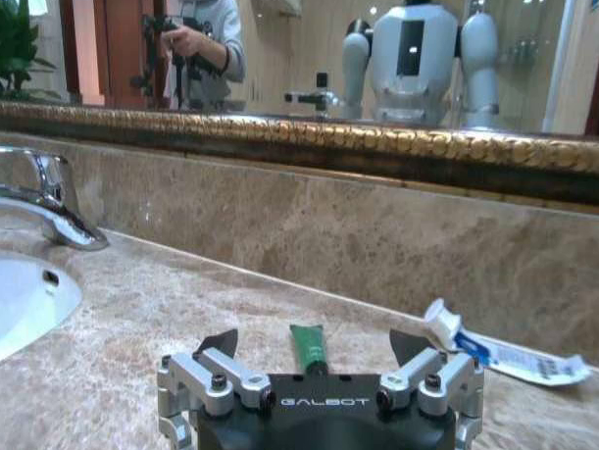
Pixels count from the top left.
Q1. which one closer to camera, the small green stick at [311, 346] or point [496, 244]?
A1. It's the small green stick at [311, 346].

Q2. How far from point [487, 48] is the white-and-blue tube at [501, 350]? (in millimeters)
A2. Around 971mm, point to point.

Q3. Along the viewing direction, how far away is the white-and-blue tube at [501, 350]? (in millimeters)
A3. 353mm, roughly.

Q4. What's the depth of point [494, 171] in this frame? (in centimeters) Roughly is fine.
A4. Estimated at 35cm.

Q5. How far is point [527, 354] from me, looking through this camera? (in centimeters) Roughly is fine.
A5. About 35cm.

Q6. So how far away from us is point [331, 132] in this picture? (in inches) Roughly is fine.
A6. Depth: 16in.

